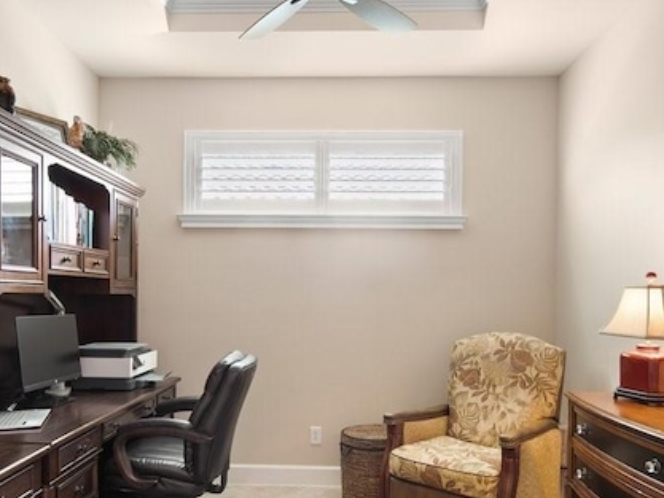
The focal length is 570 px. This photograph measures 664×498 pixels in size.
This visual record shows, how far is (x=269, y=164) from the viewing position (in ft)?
13.1

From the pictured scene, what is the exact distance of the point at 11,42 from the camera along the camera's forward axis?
2.91 meters

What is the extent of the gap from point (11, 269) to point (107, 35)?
1762 mm

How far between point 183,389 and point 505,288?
231 cm

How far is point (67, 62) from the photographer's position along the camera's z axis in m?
3.53

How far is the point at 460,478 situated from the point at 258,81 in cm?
284

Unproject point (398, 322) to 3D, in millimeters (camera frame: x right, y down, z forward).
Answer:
(452, 504, 3876)

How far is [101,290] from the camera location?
126 inches

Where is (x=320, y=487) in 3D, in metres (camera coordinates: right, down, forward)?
(-0.08, 1.62, 3.76)

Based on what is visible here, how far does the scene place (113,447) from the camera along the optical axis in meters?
2.51

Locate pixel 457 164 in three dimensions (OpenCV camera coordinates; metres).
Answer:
(0.86, -0.57, 3.98)

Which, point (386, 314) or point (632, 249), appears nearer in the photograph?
point (632, 249)

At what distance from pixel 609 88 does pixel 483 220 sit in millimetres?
1079

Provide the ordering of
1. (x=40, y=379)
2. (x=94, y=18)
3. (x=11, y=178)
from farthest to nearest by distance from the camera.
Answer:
(x=94, y=18), (x=40, y=379), (x=11, y=178)

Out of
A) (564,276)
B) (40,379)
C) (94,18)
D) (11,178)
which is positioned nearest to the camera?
(11,178)

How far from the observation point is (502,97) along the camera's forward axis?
400 cm

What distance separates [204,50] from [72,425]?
2331 mm

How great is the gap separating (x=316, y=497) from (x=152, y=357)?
1.39m

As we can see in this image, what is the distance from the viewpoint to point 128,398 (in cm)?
283

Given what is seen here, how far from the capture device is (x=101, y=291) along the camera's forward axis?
3.21m

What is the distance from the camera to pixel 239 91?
4004mm

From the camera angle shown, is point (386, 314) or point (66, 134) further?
point (386, 314)

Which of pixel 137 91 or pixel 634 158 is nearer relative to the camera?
pixel 634 158
